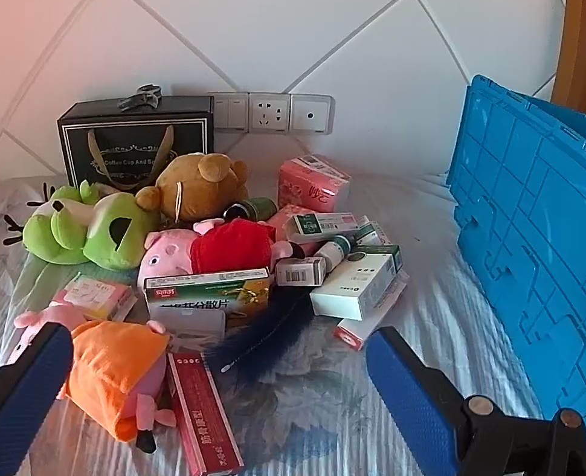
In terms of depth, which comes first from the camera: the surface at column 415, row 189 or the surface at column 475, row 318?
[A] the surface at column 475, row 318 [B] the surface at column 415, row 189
A
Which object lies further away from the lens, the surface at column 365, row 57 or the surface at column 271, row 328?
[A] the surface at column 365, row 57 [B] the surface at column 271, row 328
A
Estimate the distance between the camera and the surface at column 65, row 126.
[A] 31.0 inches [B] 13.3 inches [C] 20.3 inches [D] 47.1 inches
C
